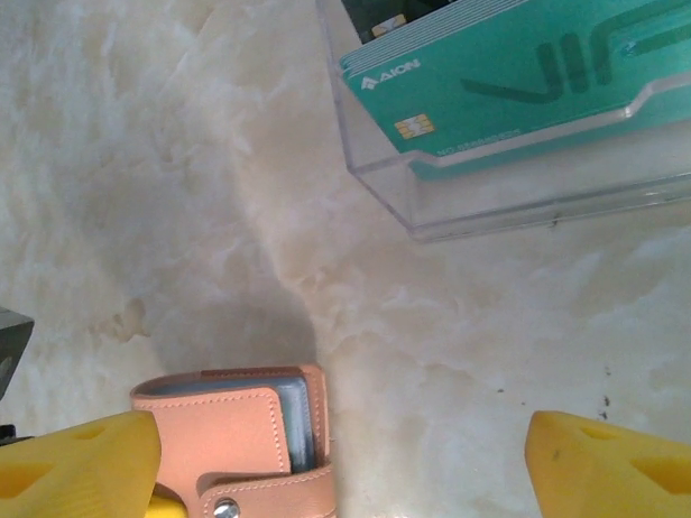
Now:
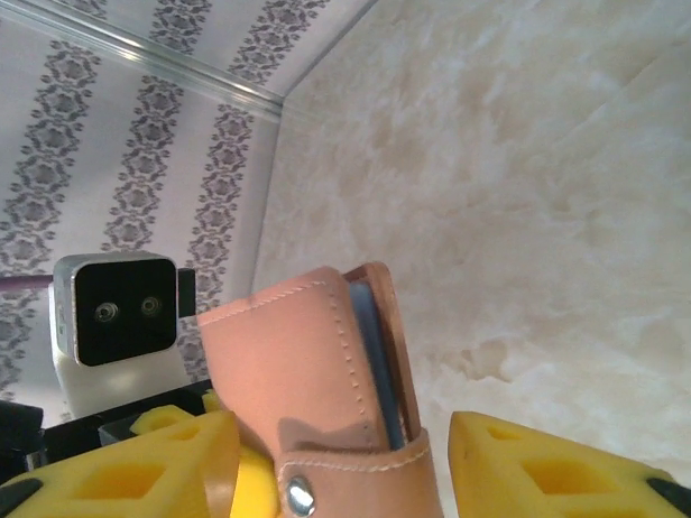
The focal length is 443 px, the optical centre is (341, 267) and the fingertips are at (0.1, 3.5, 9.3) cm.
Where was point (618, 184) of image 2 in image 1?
[200, 131]
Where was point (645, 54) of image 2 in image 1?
[206, 6]
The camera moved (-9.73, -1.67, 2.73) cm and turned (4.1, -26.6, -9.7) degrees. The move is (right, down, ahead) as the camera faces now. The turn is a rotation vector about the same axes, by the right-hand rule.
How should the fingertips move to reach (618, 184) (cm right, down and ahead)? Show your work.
Same point in image 1: (200, 131)
Lens distortion: small
Without the rotation = (200, 131) rotated by (-4.1, 26.6, 9.7) degrees = (432, 165)
Disparity in x = 432 − 618 = -186 px
Pixels from centre = 432 − 341 = 91 px
Depth = (focal length × move right − pixels from centre × move ahead) ÷ disparity = (443 × (-9.73) − 91 × 2.73) ÷ (-186) = (-4310.39 − 248.43) ÷ (-186) = -4558.82 ÷ (-186) = 24.5 cm
Right of the camera ≈ 15.5 cm
Down from the camera ≈ -4.6 cm
Offset = (right, down, depth) − fingertips = (15.5, -4.6, 24.5) − (0.1, 3.5, 9.3) = (15.4, -8.1, 15.2) cm
Is that point where the fingertips would close? no
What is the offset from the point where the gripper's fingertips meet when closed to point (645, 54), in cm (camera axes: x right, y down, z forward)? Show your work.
Same point in image 1: (206, 6)
Lens distortion: small
Without the rotation = (206, 6) rotated by (-4.1, 26.6, 9.7) degrees = (458, 48)
Disparity in x = 458 − 645 = -187 px
Pixels from centre = 458 − 341 = 117 px
Depth = (focal length × move right − pixels from centre × move ahead) ÷ disparity = (443 × (-9.73) − 117 × 2.73) ÷ (-187) = (-4310.39 − 319.41) ÷ (-187) = -4629.8 ÷ (-187) = 24.8 cm
Right of the camera ≈ 17.3 cm
Down from the camera ≈ -12.1 cm
Offset = (right, down, depth) − fingertips = (17.3, -12.1, 24.8) − (0.1, 3.5, 9.3) = (17.2, -15.6, 15.5) cm
Is that point where the fingertips would close? no
